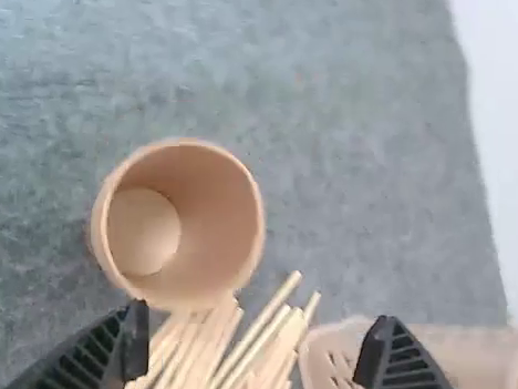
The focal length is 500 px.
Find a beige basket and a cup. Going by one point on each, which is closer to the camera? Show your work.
Beige basket: pixel (485, 361), depth ≈ 23.0 cm
Cup: pixel (177, 223), depth ≈ 30.8 cm
Depths: 23.0 < 30.8
Answer: beige basket
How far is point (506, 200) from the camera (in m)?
0.424
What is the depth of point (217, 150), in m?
0.234
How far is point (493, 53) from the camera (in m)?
0.413
